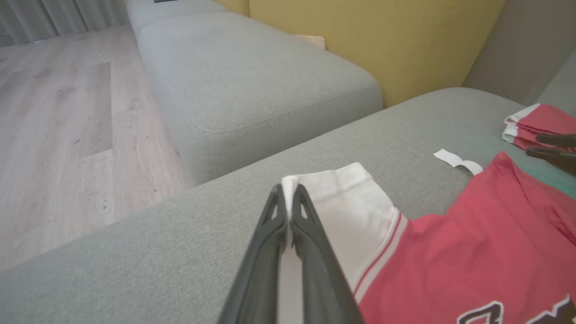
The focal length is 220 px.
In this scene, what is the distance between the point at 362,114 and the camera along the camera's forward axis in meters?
0.609

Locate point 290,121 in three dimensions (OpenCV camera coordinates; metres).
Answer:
(0.006, -0.114, 0.499)

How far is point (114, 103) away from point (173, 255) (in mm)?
1359

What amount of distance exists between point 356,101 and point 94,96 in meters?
1.489

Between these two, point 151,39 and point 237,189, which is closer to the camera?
point 237,189

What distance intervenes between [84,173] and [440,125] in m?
1.133

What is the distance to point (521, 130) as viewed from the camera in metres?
0.335

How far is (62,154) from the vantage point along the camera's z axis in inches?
34.98

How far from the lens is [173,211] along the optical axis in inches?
10.71

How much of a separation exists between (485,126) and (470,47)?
0.391 m

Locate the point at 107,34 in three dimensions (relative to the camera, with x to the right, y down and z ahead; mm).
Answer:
(-1936, -1476, 2251)

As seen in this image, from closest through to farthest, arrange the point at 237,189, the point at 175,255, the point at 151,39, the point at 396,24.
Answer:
1. the point at 175,255
2. the point at 237,189
3. the point at 396,24
4. the point at 151,39

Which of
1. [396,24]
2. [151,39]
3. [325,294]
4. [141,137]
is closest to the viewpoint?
[325,294]

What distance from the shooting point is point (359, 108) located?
1.956 ft

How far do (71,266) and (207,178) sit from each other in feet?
0.911

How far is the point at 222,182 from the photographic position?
0.313m

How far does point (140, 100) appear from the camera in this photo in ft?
3.965

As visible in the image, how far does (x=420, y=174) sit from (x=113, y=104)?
149.9cm

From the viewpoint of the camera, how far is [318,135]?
546 mm

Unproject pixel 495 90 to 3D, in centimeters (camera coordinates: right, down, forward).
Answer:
(67.7, -26.5, 68.7)

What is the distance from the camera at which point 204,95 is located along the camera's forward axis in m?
0.505

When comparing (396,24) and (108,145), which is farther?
(108,145)
